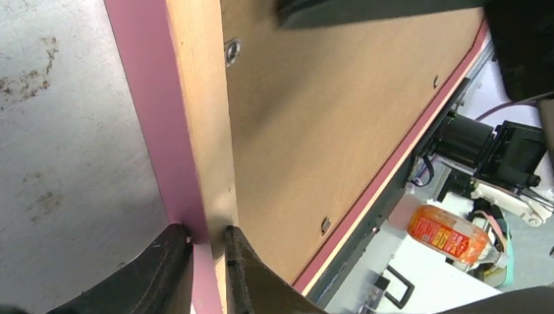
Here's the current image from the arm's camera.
Query: Is the separation between the spot at (89, 190) and the camera under 40 mm?
Result: No.
Query: So how far is the spot at (89, 190) from the spot at (497, 45)?
Result: 135 mm.
Query: Does the spot at (315, 133) sit beyond the 100 mm mark from the camera?
Result: Yes.
Query: Compute the depth of the spot at (216, 294) in camera coordinates.
Result: 166 mm.
Query: Compute the depth of the spot at (206, 143) in camera coordinates.
Result: 111 mm.
Query: I'd like the distance from the camera to the spot at (497, 45).
Result: 149 mm.
